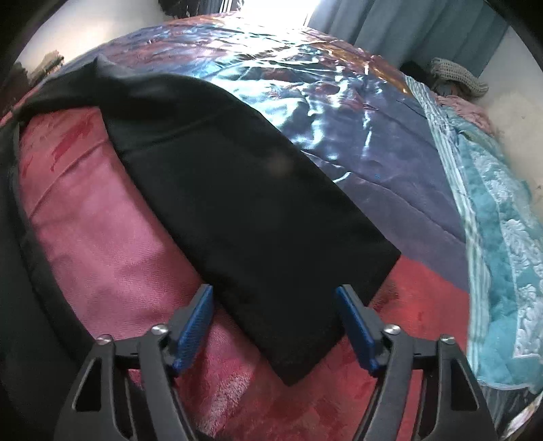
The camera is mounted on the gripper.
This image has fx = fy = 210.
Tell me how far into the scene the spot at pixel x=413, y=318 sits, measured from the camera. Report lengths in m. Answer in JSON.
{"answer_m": 0.112}

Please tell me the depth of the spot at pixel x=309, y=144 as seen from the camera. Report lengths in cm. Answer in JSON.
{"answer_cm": 17.8}

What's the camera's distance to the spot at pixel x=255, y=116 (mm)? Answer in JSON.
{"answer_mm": 179}

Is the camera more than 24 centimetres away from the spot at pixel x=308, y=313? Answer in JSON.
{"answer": false}

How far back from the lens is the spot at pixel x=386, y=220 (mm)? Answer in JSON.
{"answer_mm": 152}

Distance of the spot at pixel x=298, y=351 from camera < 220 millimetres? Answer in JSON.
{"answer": true}

